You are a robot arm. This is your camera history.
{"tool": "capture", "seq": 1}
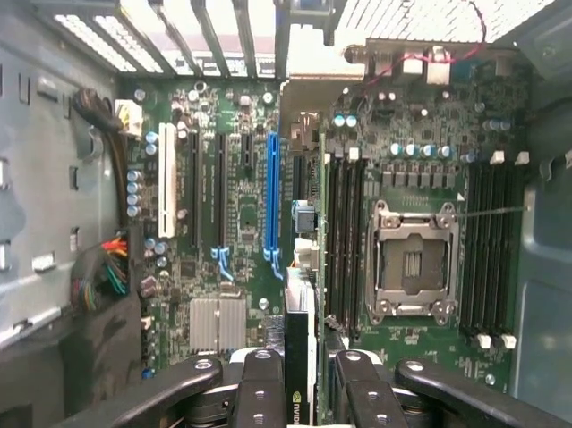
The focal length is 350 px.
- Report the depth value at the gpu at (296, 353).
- ~4.7 inches
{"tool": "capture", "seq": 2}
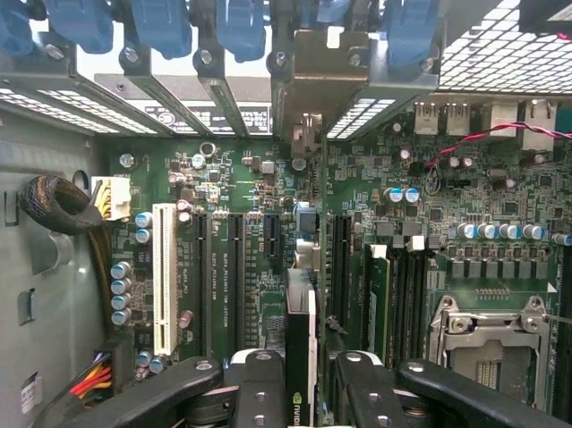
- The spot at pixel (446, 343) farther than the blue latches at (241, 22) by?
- ~5.1 inches
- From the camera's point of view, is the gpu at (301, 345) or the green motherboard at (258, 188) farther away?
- the green motherboard
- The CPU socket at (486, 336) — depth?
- ~8.3 inches
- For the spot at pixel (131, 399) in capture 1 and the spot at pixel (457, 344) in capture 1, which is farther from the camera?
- the spot at pixel (457, 344) in capture 1
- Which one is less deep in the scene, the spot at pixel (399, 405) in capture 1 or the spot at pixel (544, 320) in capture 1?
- the spot at pixel (399, 405) in capture 1
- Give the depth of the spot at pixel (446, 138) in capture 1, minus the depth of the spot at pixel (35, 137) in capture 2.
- 5.2 inches
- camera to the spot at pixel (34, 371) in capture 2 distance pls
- ~6.0 inches
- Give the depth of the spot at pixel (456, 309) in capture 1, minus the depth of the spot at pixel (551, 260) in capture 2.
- 3.0 inches
